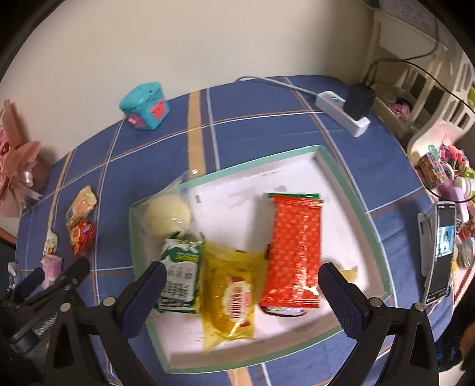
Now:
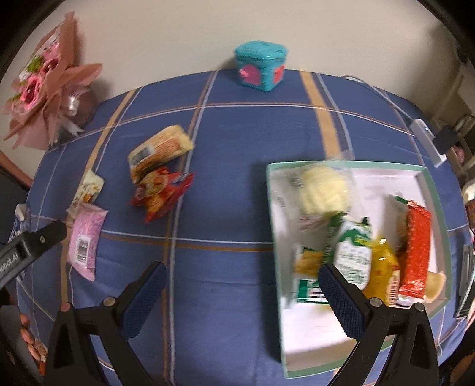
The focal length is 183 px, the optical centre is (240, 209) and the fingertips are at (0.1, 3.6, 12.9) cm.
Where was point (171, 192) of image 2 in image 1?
[82, 240]
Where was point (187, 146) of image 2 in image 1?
[93, 202]
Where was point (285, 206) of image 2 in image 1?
[145, 236]
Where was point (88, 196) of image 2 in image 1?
[50, 249]
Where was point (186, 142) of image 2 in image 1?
[92, 199]
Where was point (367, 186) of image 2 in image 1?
[232, 194]
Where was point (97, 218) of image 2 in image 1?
[56, 264]
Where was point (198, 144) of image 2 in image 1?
[103, 197]
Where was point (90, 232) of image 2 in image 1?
[53, 274]
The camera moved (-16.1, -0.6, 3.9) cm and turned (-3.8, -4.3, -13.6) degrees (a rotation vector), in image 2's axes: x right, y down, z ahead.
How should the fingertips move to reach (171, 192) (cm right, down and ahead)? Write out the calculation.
Same point in image 1: (82, 240)
Lens distortion: too large to triangulate
Estimated depth ≈ 18.4 cm
Right of the camera ≈ -7.3 cm
Down from the camera ≈ -1.8 cm
From the fingertips = (right, down, depth) − fingertips = (-7.3, -1.8, 18.4) − (0.1, 3.6, 12.9) = (-7.4, -5.4, 5.5) cm
Would the fingertips close on that exact spot? no
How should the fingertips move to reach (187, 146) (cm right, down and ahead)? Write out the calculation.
Same point in image 1: (93, 202)
Lens distortion: too large to triangulate
Estimated depth ≈ 22.1 cm
Right of the camera ≈ -6.9 cm
Down from the camera ≈ -8.1 cm
From the fingertips = (right, down, depth) − fingertips = (-6.9, -8.1, 22.1) − (0.1, 3.6, 12.9) = (-7.0, -11.7, 9.2) cm
Would the fingertips close on that exact spot? no
